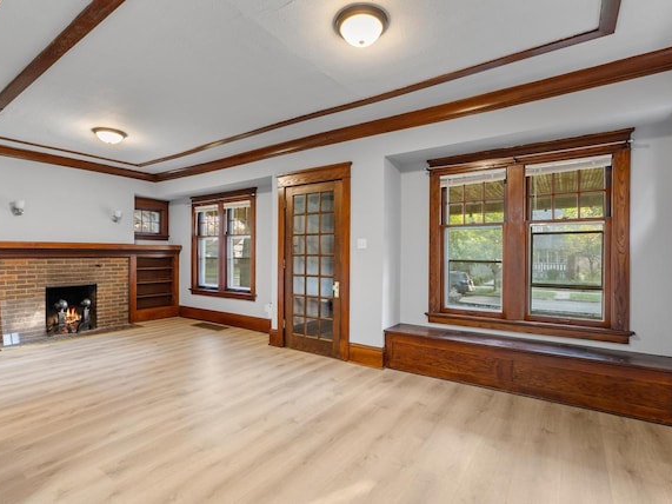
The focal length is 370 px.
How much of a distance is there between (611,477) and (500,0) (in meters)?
2.83

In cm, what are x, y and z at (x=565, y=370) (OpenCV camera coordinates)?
(195, 101, 306)

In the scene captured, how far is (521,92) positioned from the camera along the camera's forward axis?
10.2ft

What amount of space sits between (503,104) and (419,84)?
0.79m

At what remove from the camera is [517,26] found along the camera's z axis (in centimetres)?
231

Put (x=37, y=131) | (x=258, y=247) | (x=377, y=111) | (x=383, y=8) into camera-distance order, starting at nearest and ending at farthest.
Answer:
1. (x=383, y=8)
2. (x=377, y=111)
3. (x=37, y=131)
4. (x=258, y=247)

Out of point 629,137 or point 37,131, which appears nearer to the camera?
point 629,137

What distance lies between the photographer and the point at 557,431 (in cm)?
261

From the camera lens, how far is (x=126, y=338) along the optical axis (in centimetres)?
537

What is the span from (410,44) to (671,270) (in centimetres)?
281

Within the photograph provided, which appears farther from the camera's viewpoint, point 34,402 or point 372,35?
point 34,402

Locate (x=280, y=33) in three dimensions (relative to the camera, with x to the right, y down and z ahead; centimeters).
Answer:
(-36, -143, 240)

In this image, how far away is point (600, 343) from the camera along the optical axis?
10.6 feet

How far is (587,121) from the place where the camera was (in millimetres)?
2955

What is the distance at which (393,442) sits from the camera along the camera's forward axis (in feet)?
8.17

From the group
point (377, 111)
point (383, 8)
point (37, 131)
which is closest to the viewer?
point (383, 8)

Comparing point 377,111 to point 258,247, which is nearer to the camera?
point 377,111

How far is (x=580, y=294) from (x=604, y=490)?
2.00m

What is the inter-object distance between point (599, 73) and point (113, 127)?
490 centimetres

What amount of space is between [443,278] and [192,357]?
3111 millimetres

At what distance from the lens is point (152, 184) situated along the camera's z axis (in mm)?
6840

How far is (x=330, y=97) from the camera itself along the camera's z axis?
3410 millimetres

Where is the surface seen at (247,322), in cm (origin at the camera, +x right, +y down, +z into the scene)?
(-144, 115, 601)
